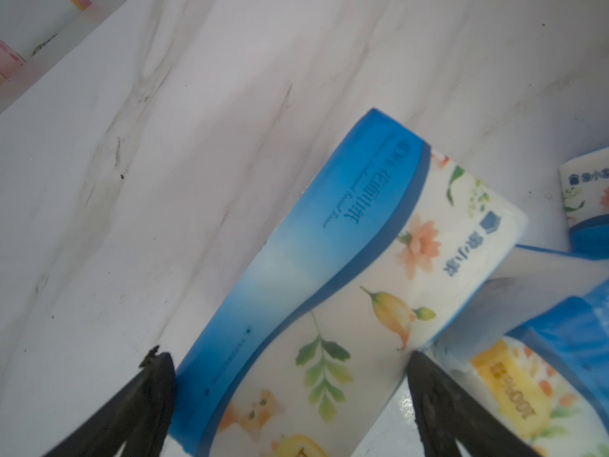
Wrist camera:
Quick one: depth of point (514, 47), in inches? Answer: Estimated at 6.7 inches.
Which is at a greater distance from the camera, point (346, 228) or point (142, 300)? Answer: I'd go with point (142, 300).
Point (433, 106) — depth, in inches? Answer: Around 6.8 inches.
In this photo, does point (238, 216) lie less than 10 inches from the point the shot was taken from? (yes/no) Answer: Yes.
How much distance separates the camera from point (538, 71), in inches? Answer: That's 6.7 inches.
